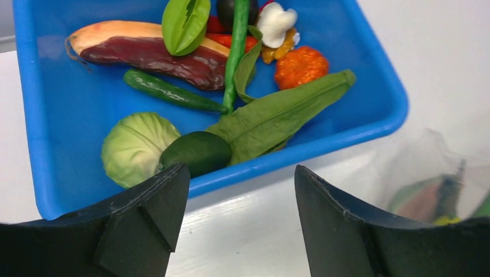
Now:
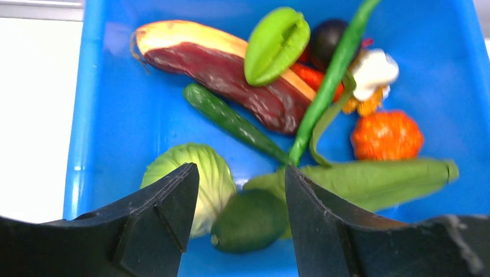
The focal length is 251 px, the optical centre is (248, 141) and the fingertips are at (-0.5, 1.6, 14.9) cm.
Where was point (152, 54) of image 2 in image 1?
[87, 52]
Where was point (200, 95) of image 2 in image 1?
[138, 77]
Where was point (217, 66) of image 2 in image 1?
[144, 49]
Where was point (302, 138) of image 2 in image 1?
[229, 87]
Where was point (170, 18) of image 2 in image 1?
[95, 21]
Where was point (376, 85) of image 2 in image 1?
[284, 33]
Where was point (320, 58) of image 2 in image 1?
[227, 21]
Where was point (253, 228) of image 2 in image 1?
[191, 152]
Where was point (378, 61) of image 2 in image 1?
[276, 11]
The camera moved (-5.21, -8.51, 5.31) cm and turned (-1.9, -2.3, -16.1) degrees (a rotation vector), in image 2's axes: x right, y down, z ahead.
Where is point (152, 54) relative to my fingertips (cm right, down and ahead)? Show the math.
Match in image 1: (87, 52)
Lens distortion: small
Corrected for the turn = (87, 52) rotated by (1.9, 2.3, 16.1) degrees = (130, 5)
Parallax in y = 5 - 54 = -49 px
Pixels from centre = 5 - 141 = -136 px
Depth = (focal length * move down - pixels from centre * move ahead) / parallax = (251 * (-8.51) - (-136) * 5.31) / (-49) = (-2136.01 - (-722.16)) / (-49) = -1413.85 / (-49) = 28.9 cm
Right of the camera = (x - centre x) * depth / focal length = (152 - 248) * 28.9 / 251 = -11.1 cm
Down from the camera = (y - centre y) * depth / focal length = (54 - 141) * 28.9 / 251 = -10.0 cm
From the fingertips = (right, down, depth) - fingertips = (-11.1, -10.0, 28.9) - (-0.5, 1.6, 14.9) = (-10.6, -11.6, 14.0) cm
Between the fingers? no
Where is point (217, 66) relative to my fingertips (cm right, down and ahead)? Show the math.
Match in image 1: (144, 49)
Lens distortion: small
Corrected for the turn = (144, 49) rotated by (1.9, 2.3, 16.1) degrees = (185, 17)
Parallax in y = 17 - 66 = -49 px
Pixels from centre = 17 - 141 = -124 px
Depth = (focal length * move down - pixels from centre * move ahead) / parallax = (251 * (-8.51) - (-124) * 5.31) / (-49) = (-2136.01 - (-658.44)) / (-49) = -1477.57 / (-49) = 30.2 cm
Right of the camera = (x - centre x) * depth / focal length = (217 - 248) * 30.2 / 251 = -3.7 cm
Down from the camera = (y - centre y) * depth / focal length = (66 - 141) * 30.2 / 251 = -9.0 cm
From the fingertips = (right, down, depth) - fingertips = (-3.7, -9.0, 30.2) - (-0.5, 1.6, 14.9) = (-3.2, -10.6, 15.3) cm
Between the fingers? no
